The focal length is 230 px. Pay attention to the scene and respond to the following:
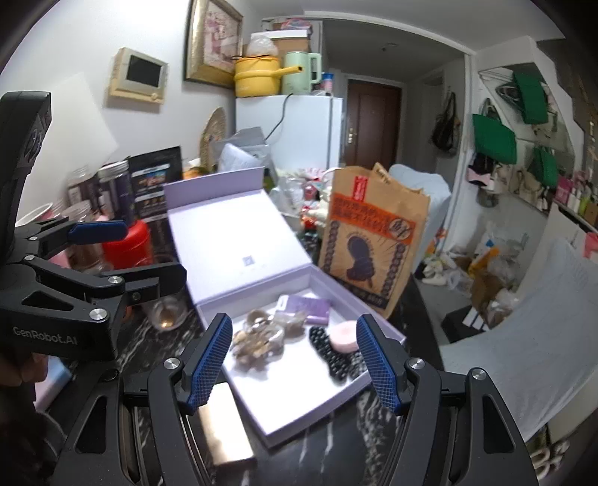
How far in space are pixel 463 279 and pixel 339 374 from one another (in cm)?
180.5

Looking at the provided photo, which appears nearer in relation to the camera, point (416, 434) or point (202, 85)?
point (416, 434)

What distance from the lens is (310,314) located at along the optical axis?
1.166 feet

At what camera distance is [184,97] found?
622 mm

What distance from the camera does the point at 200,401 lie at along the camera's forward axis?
0.067m

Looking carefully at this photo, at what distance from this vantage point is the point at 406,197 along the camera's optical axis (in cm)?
26.7

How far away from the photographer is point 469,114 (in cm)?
111.7

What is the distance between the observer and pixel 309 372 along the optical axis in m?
0.282

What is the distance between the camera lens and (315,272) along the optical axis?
408 mm

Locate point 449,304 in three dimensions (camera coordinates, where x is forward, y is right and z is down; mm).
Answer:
(1364, 1111, 357)

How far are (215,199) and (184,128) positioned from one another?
1.615 feet

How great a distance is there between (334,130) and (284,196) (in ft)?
1.894

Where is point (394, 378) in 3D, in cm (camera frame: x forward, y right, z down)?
(6.8, 3.5, 4.4)

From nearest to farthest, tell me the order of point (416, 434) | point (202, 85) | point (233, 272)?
1. point (416, 434)
2. point (233, 272)
3. point (202, 85)

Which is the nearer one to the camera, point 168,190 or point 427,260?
point 168,190

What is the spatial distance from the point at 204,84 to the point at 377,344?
1054 millimetres

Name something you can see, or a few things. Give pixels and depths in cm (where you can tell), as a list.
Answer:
- brown paper bag (373, 242): 32.8 cm
- small purple box (311, 309): 36.5 cm
- glass (166, 312)
- open lilac gift box (299, 403): 24.4 cm
- gold hair clip (258, 340): 27.4 cm
- black dotted hair bow (332, 355): 28.4 cm

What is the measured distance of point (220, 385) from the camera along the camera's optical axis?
8.99 inches
